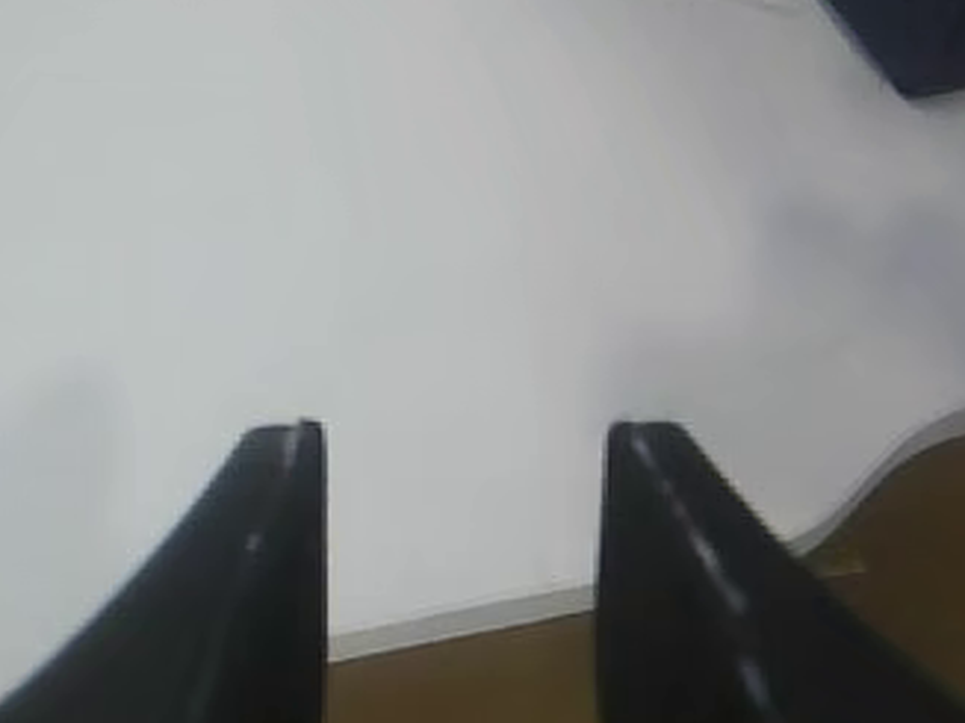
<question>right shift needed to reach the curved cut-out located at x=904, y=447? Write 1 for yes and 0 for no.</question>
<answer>1</answer>
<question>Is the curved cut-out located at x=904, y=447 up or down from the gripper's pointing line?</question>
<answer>down</answer>
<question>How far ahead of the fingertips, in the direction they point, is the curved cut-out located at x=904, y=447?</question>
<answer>20.5 cm</answer>
